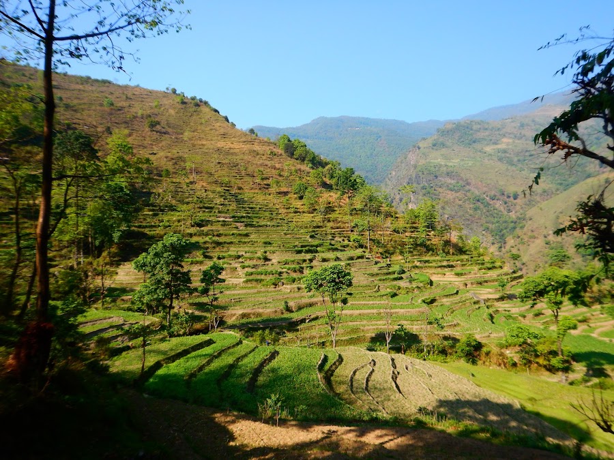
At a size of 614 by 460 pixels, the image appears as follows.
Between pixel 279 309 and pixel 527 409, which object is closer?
pixel 527 409

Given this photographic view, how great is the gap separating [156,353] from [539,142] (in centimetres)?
2185

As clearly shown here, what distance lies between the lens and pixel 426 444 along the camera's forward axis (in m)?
11.5

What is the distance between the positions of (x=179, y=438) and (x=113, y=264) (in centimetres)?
3514

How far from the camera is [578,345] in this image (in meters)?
31.2

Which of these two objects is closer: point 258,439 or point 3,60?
point 3,60

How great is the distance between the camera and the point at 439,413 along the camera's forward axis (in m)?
16.1

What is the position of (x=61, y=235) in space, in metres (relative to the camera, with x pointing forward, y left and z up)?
(16.88, 14.50, -0.32)

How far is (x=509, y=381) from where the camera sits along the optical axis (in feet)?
75.2

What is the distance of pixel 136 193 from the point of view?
56.9m

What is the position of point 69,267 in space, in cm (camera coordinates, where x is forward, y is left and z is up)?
(1697, 1414, -223)

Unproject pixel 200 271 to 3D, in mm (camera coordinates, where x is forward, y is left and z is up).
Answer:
(39281, 14697, -5728)

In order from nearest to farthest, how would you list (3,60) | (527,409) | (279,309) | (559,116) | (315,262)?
(559,116) → (3,60) → (527,409) → (279,309) → (315,262)

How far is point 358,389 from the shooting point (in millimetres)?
19078

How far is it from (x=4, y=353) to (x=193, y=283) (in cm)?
3167

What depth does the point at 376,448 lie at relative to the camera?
35.6ft

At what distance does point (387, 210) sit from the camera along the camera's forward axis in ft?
255

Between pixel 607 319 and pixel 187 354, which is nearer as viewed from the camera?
pixel 187 354

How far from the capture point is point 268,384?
1759 cm

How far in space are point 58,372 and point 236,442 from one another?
22.9 ft

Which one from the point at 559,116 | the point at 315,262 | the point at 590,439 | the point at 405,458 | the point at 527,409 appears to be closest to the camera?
the point at 559,116

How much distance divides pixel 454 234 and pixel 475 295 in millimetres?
35868

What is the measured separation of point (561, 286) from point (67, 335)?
12.7m
